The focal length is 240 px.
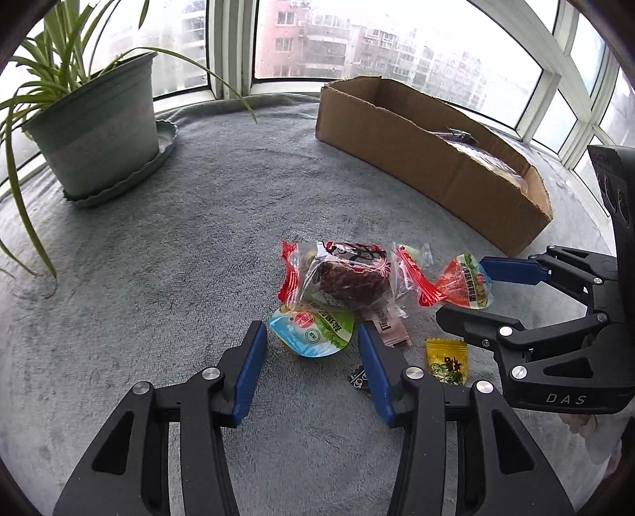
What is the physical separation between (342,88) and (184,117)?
204 mm

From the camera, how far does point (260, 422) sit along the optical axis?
99mm

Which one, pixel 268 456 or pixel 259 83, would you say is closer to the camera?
pixel 268 456

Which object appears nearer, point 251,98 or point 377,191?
point 377,191

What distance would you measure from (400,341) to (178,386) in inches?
4.47

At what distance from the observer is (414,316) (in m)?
0.140

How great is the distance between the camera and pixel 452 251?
176 mm

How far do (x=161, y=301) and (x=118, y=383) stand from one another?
5.9 centimetres

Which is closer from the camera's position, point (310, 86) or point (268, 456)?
point (268, 456)

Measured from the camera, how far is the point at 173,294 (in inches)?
5.06

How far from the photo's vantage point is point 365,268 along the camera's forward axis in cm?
11.7

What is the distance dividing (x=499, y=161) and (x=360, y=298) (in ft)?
0.880

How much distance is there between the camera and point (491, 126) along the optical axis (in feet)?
1.475

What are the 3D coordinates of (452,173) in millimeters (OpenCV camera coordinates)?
(118, -77, 173)

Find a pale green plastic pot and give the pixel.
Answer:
(99, 131)

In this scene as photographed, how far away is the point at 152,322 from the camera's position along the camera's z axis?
4.62 inches

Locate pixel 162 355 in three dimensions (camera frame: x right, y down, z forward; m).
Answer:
(-0.083, 0.050, 0.109)

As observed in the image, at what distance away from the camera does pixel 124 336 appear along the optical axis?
0.356ft

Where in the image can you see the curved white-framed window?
(238, 44)
